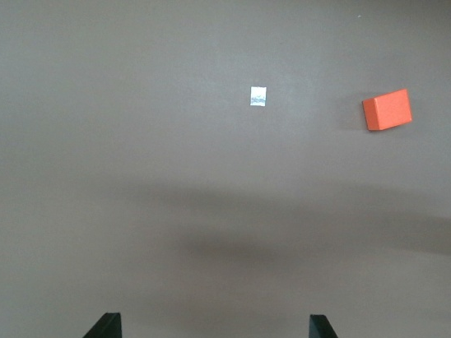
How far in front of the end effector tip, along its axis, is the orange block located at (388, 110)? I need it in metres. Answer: 0.316 metres
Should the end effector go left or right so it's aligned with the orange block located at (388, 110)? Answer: Right
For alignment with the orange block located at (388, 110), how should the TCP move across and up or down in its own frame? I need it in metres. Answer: 0.232 metres right / 0.168 metres up
